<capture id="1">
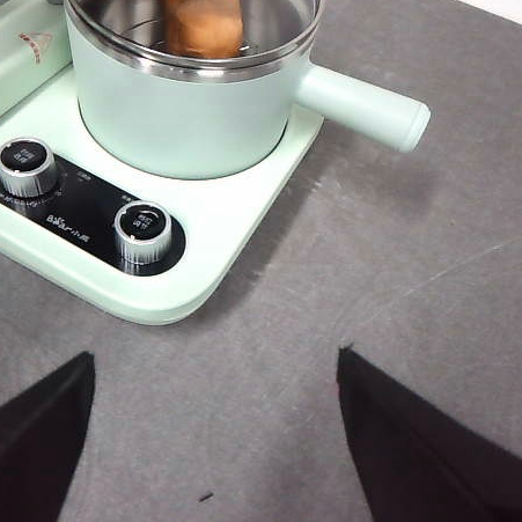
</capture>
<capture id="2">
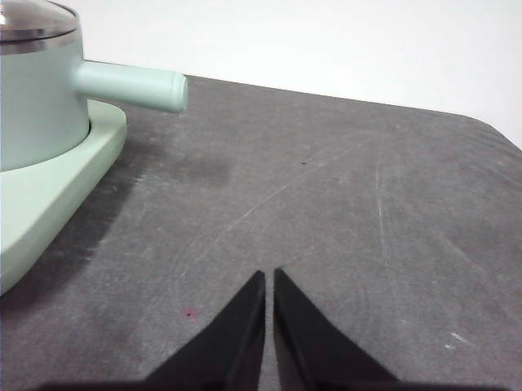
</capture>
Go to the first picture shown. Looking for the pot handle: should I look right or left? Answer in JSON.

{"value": "right"}

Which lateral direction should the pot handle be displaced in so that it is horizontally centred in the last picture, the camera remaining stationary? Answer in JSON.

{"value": "right"}

